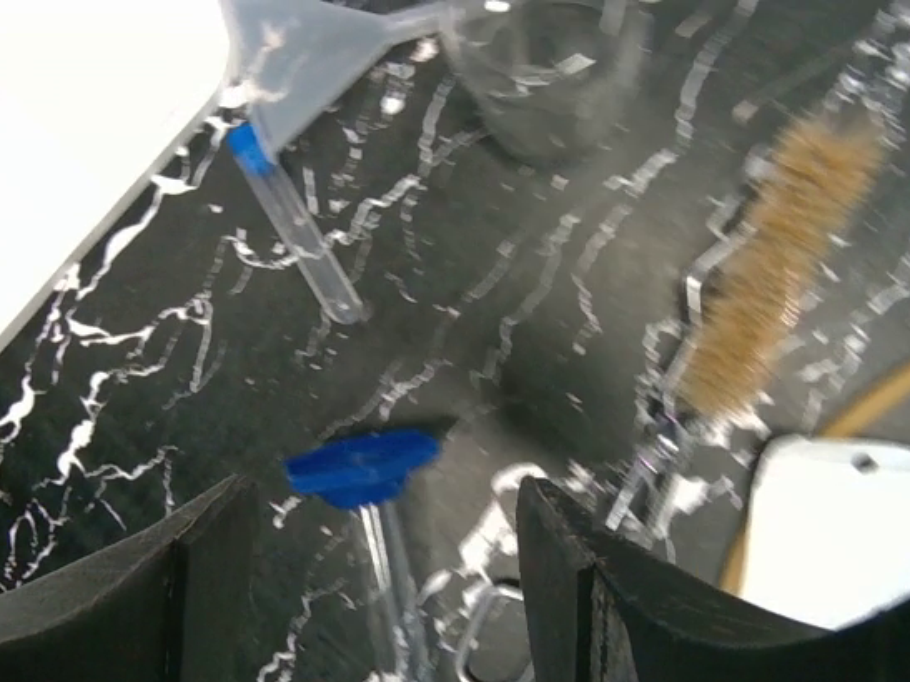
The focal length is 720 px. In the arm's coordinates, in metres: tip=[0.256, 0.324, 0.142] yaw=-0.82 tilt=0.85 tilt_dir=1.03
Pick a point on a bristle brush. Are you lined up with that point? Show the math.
Bristle brush: pixel (779, 275)
Where the gripper would land if it went straight down: (495, 433)
Error right in the picture ≈ 0.090 m
Error up in the picture ≈ 0.051 m
Picture right, in the arm's axes = (cos(yaw), sin(yaw)) = (cos(-0.82), sin(-0.82)) = (0.682, -0.731)
Picture up, in the arm's axes = (-sin(yaw), cos(yaw)) = (0.731, 0.682)
Move = error right * picture right + error up * picture up = 0.090 * (0.682, -0.731) + 0.051 * (0.731, 0.682) = (0.099, -0.031) m
Goal = tip + move = (0.256, 0.324) + (0.099, -0.031) = (0.355, 0.293) m
Distance to move = sqrt(0.099^2 + (-0.031)^2) = 0.104 m
Lined up (within 0.02 m)? 0.104 >= 0.02, so no
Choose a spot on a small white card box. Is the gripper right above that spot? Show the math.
Small white card box: pixel (854, 524)
Where the gripper would land if it went straight down: (495, 433)
Error right in the picture ≈ 0.119 m
Error up in the picture ≈ -0.028 m
Picture right, in the arm's axes = (cos(yaw), sin(yaw)) = (cos(-0.82), sin(-0.82)) = (0.682, -0.731)
Picture up, in the arm's axes = (-sin(yaw), cos(yaw)) = (0.731, 0.682)
Move = error right * picture right + error up * picture up = 0.119 * (0.682, -0.731) + (-0.028) * (0.731, 0.682) = (0.061, -0.106) m
Goal = tip + move = (0.256, 0.324) + (0.061, -0.106) = (0.317, 0.218) m
Distance to move = sqrt(0.061^2 + (-0.106)^2) = 0.122 m
Lined up (within 0.02 m)? 0.122 >= 0.02, so no
